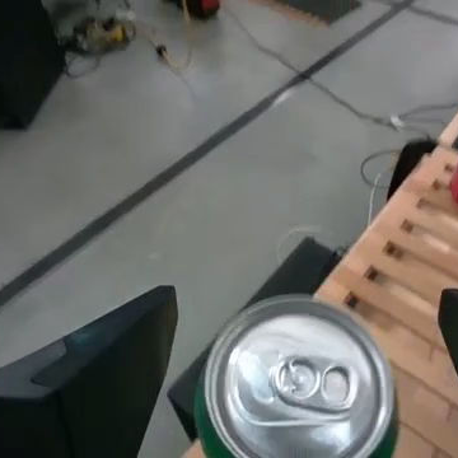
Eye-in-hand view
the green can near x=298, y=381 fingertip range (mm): 25
